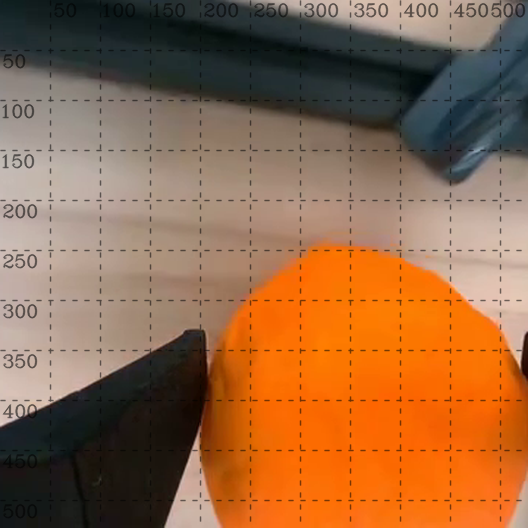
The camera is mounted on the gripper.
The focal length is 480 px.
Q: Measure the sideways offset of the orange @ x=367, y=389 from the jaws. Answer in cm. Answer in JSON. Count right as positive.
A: {"right_cm": -0.3}
